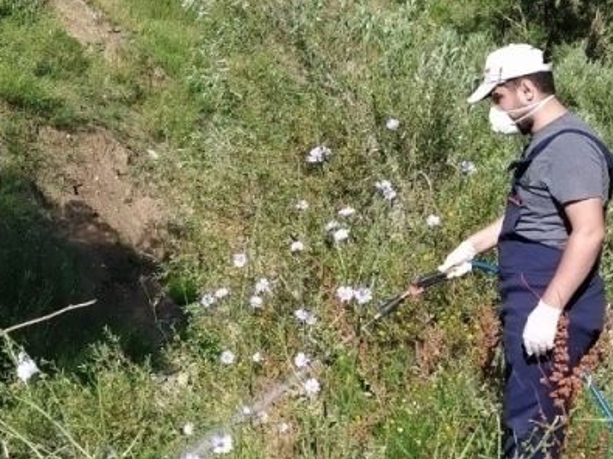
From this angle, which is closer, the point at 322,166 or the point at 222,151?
the point at 322,166

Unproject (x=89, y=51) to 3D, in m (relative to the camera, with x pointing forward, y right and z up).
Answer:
(12.53, -3.33, 2.71)

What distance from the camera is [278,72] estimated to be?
9.03 meters

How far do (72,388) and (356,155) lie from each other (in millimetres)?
3373

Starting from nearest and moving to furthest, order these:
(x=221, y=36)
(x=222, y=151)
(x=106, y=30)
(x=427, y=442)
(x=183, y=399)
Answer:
(x=427, y=442) → (x=183, y=399) → (x=222, y=151) → (x=221, y=36) → (x=106, y=30)

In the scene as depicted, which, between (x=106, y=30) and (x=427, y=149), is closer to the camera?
(x=427, y=149)

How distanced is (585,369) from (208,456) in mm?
1386

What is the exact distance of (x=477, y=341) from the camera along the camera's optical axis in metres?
4.11

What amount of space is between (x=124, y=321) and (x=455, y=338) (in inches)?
192

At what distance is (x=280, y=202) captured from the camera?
6.56 m

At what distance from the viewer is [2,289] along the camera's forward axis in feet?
25.0

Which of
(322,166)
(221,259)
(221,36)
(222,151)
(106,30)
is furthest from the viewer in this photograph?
(106,30)

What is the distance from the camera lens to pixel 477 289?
4.80 m

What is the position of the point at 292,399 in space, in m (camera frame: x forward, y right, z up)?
(3.10, -0.05, -0.65)

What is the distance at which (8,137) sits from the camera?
10089 millimetres

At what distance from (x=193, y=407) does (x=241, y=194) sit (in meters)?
3.41

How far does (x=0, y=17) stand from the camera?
5.22 meters

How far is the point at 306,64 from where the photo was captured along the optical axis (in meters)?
9.11

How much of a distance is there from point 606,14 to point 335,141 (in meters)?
14.0

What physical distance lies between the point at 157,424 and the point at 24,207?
5891 mm

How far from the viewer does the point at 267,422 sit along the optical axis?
298cm

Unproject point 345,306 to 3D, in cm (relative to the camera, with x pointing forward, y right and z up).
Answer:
(402, 19, -38)

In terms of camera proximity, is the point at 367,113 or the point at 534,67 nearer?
the point at 534,67
